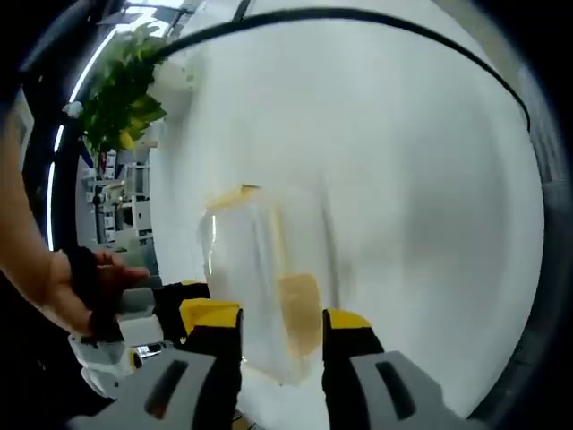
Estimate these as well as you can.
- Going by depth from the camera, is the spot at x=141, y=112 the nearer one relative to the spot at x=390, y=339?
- No.
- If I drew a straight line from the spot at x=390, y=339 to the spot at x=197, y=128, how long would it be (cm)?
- About 47 cm.
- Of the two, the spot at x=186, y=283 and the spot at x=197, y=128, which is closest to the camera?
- The spot at x=186, y=283.
